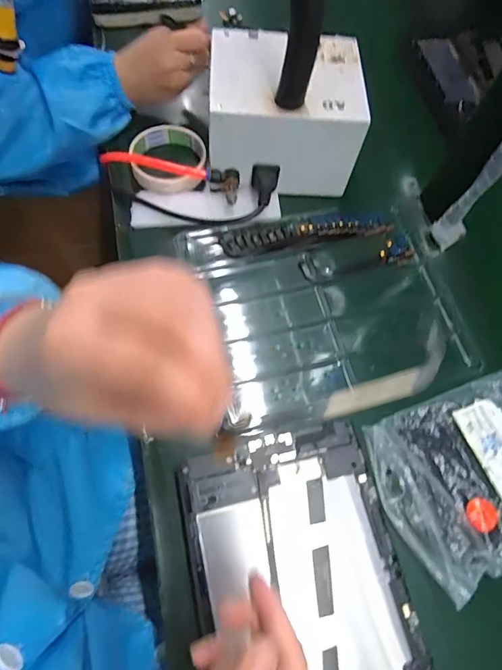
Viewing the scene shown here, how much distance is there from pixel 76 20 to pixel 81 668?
0.712 m

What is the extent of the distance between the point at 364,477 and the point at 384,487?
0.033 meters

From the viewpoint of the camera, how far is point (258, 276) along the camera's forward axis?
43.3 centimetres

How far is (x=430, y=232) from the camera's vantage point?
46.6 centimetres

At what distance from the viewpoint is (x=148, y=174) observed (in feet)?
1.501

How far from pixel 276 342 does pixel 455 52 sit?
19.14 inches

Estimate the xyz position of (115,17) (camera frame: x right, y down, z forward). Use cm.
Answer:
(-18.6, -43.4, 57.1)

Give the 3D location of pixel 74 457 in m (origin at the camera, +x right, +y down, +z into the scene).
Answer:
(-0.195, 0.135, 0.461)

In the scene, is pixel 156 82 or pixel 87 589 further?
pixel 156 82

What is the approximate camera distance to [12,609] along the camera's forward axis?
272 mm

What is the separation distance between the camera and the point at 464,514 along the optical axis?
13.78 inches

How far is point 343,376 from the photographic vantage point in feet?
1.318

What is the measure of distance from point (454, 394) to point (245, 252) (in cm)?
24.8

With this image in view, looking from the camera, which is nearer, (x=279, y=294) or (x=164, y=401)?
(x=164, y=401)

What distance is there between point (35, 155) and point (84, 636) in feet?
1.593

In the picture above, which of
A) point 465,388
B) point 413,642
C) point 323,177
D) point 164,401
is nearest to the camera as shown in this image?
point 164,401

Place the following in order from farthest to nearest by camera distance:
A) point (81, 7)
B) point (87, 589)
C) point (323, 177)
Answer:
point (81, 7) > point (323, 177) > point (87, 589)

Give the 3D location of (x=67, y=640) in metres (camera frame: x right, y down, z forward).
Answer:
(-0.131, 0.219, 0.299)

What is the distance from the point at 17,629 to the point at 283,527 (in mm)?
187

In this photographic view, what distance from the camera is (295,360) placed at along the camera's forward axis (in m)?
0.404

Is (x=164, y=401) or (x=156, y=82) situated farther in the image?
(x=156, y=82)

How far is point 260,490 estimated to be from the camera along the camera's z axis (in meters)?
0.332

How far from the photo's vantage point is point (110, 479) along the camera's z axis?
46.2 centimetres
